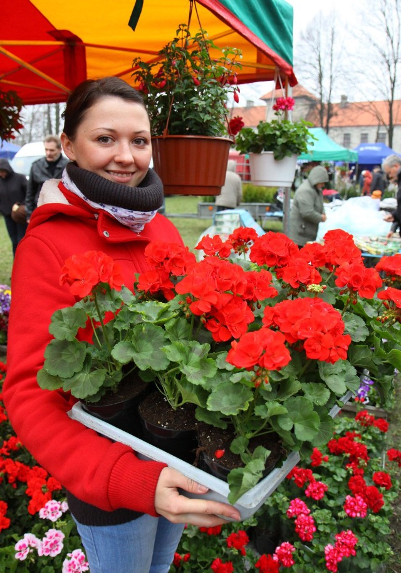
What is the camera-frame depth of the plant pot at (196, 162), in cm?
199.6
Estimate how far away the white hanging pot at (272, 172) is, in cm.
299.0
